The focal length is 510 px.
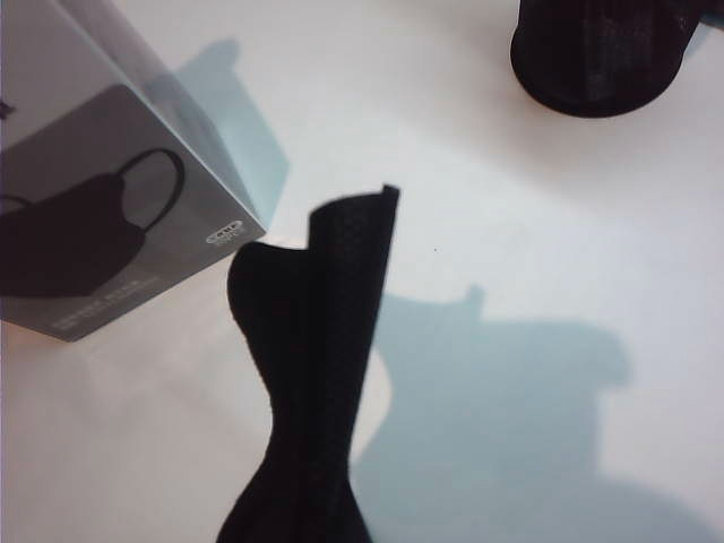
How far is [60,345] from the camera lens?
0.906ft

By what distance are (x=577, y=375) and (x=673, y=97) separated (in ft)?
0.474

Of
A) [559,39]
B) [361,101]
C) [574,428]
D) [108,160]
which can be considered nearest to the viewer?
[108,160]

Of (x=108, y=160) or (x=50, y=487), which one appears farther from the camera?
(x=50, y=487)

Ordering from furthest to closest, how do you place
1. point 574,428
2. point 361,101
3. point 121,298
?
point 361,101 → point 121,298 → point 574,428

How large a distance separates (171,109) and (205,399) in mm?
134

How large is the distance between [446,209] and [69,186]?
16.2 centimetres

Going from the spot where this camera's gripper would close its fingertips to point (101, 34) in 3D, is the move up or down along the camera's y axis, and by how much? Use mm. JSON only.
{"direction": "up", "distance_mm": 110}

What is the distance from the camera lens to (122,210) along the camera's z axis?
0.207 m

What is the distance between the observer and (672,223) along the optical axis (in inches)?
9.14

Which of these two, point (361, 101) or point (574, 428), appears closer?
point (574, 428)

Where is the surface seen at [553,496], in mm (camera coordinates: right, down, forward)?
(74, 91, 208)

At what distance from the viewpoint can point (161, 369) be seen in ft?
0.852

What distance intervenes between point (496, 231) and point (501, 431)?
3.61 inches

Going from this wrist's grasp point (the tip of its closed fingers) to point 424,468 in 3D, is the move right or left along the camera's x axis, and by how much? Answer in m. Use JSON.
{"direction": "right", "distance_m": 0.033}

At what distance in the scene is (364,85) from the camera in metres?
0.290

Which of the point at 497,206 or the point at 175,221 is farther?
the point at 497,206

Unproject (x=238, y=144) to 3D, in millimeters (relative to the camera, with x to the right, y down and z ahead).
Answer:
(-75, -72, 295)

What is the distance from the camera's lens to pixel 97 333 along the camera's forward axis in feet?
0.899

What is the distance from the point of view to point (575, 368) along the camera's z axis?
221 millimetres

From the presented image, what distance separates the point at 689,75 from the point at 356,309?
0.854 ft

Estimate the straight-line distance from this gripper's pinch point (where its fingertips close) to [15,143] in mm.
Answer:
140

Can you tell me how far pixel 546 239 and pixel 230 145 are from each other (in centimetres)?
18.1

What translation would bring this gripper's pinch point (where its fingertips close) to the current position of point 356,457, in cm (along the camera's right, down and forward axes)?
(0.4, 4.6, 13.1)

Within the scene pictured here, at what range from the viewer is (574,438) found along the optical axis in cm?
21.3

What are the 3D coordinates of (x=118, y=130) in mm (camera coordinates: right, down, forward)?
(-84, -47, 173)

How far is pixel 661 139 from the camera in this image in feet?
0.804
